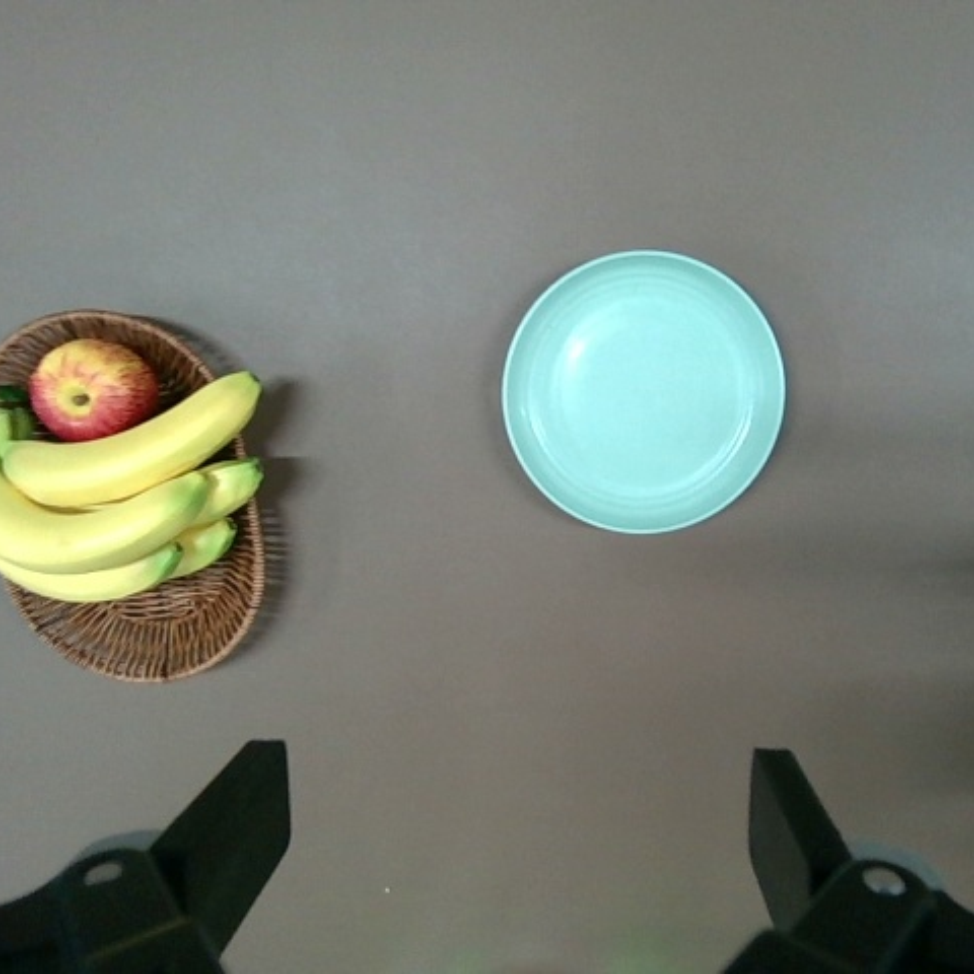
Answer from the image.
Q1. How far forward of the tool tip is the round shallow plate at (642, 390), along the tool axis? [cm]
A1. 42.0

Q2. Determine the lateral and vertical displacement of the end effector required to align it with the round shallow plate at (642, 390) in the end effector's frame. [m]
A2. right: 0.062, then up: 0.102

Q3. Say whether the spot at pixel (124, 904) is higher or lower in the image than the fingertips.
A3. lower

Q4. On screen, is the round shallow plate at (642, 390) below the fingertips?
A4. no

